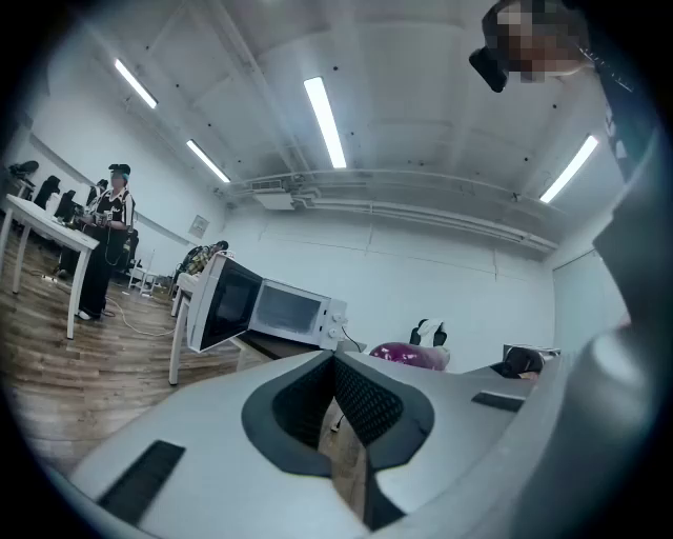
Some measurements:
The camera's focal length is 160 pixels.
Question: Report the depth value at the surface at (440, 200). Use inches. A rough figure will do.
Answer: Approx. 98 in.

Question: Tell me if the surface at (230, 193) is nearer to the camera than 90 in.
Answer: No.

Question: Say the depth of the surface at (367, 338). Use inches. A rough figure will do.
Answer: Approx. 94 in.

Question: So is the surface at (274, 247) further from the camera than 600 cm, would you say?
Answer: No.

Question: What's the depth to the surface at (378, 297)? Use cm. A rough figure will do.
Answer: Approx. 256 cm.

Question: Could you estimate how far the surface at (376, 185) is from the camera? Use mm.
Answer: Approx. 2732 mm.

